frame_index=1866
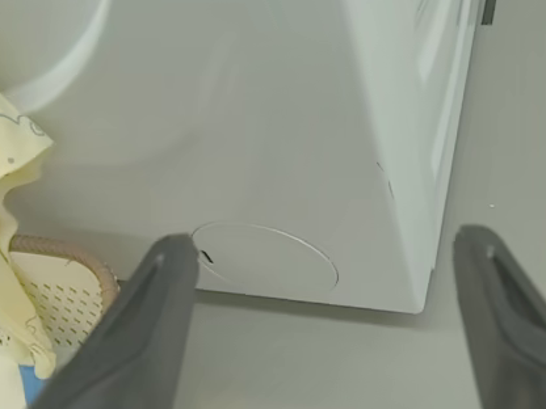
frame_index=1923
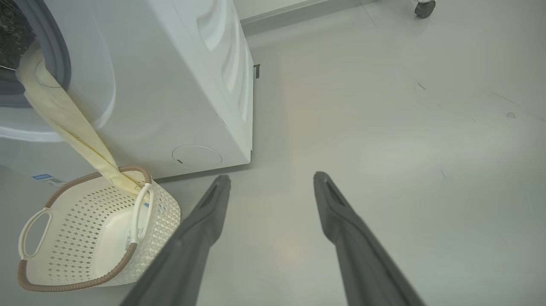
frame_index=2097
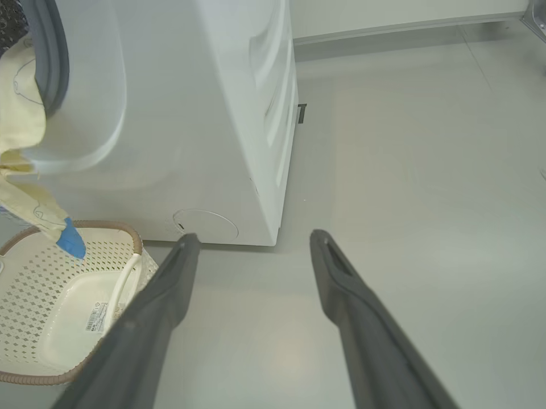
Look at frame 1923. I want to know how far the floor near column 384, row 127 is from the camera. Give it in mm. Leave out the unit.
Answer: 507
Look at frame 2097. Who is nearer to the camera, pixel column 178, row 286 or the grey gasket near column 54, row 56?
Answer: pixel column 178, row 286
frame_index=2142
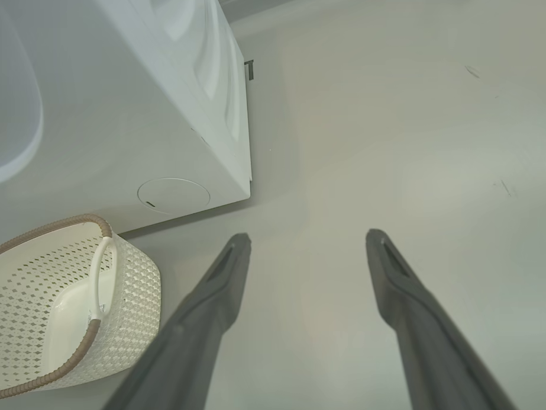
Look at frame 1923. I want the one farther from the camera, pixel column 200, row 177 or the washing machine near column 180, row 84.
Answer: pixel column 200, row 177
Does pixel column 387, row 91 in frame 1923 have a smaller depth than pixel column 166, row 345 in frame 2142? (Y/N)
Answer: N
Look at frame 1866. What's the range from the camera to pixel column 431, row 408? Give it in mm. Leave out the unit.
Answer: 453
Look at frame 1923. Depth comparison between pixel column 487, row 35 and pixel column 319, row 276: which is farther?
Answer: pixel column 487, row 35
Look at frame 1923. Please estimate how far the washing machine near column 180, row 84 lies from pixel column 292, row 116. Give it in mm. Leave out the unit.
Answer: 341
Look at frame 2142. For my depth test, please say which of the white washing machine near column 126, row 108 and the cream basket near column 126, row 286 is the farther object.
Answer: cream basket
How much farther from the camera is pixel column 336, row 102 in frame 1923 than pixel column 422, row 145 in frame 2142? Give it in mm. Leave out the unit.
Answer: 103
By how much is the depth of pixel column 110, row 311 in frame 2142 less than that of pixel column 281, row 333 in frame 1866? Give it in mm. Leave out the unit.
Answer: 136
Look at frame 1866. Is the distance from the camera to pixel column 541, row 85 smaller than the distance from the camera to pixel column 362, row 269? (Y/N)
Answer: N
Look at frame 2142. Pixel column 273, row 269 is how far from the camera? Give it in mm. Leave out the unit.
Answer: 473
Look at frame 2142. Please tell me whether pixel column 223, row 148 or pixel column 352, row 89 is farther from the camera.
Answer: pixel column 352, row 89
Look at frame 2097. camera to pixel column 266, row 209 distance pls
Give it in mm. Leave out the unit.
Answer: 404
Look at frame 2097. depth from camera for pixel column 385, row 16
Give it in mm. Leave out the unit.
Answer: 745
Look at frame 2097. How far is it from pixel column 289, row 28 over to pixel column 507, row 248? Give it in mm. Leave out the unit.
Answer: 544
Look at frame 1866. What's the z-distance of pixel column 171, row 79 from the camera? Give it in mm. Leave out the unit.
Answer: 328
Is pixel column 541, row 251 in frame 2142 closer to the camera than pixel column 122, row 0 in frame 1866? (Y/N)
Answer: N
